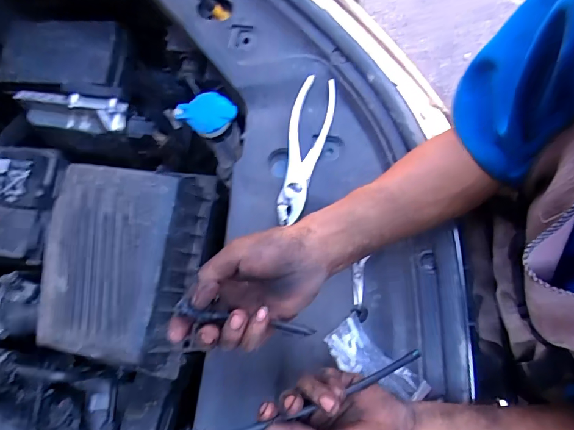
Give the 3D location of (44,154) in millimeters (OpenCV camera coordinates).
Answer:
(-375, -93, 626)

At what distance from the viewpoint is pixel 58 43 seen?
0.668 m

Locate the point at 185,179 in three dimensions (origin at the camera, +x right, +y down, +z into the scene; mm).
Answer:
(-150, -53, 599)

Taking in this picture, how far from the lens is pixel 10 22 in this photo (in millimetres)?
675

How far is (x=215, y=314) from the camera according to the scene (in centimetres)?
35.4

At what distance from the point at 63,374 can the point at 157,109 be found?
0.519m

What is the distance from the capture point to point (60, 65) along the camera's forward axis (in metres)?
0.661

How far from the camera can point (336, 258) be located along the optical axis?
36.2 centimetres

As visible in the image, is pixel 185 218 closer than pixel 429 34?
Yes

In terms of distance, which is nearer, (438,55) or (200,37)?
(200,37)

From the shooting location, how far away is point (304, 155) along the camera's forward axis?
0.506 m

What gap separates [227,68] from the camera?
0.533 m

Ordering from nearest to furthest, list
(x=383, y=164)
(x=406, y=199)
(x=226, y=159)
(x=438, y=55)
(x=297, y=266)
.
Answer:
1. (x=297, y=266)
2. (x=406, y=199)
3. (x=383, y=164)
4. (x=226, y=159)
5. (x=438, y=55)

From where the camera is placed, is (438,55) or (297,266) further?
(438,55)

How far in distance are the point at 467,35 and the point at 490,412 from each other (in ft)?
5.007

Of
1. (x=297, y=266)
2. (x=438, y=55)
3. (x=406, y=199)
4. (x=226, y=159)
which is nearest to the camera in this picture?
(x=297, y=266)

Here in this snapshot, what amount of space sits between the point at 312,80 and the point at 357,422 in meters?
0.391

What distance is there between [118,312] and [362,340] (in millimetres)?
314

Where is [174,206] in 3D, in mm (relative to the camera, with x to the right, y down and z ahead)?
(-156, -12, 559)

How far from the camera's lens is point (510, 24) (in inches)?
13.25

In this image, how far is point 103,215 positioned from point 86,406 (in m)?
0.370

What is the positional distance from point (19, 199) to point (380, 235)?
531 mm

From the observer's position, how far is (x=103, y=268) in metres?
0.535
